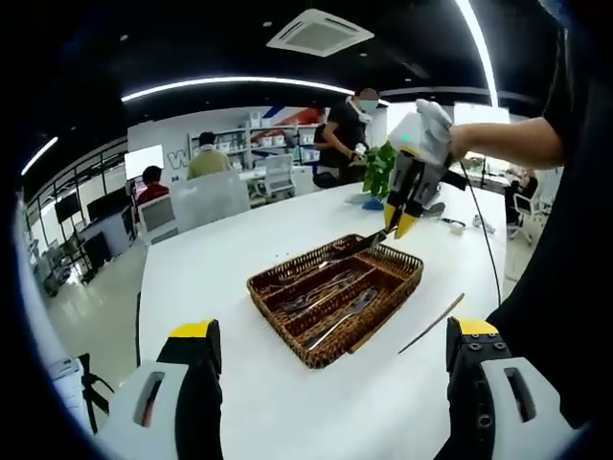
> Which of the point at (x=290, y=116) or the point at (x=453, y=302) is the shorter distance from the camera? Answer in a sentence.
In the comparison between the point at (x=290, y=116) and the point at (x=453, y=302), the closer to the camera is the point at (x=453, y=302).
> Estimate the real-world distance between the point at (x=414, y=250) and the point at (x=301, y=271). Give it in mm. Answer in a sentence.
A string stretched from the point at (x=414, y=250) to the point at (x=301, y=271) would measure 359 mm.
> What's the z-distance of the point at (x=309, y=310) from the camera (mm)? Answer in a sentence.
As far as I can tell, the point at (x=309, y=310) is 357 mm from the camera.
> Estimate the camera's range to the point at (x=400, y=99). Give it in mm. Answer in a sentence.
The photo places the point at (x=400, y=99) at a depth of 4415 mm.
> camera to the point at (x=241, y=124) longer than camera to the point at (x=301, y=271)? (yes/no)
yes
